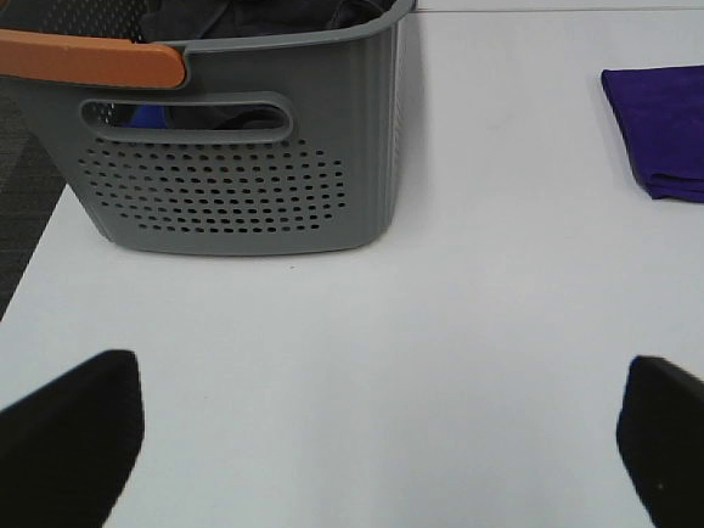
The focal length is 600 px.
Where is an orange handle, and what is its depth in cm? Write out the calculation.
Location: (91, 57)
Edge pixels: (90, 84), (93, 38)
Apparent span = √((93 - 90)² + (84 - 38)²) = 46 px
Real span ≈ 2.5 cm
Depth = focal length · real span / apparent span = 600 · 2.5 / 46 = 32.6 cm
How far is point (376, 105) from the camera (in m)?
0.362
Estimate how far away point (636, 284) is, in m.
0.439
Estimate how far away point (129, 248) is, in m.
0.477
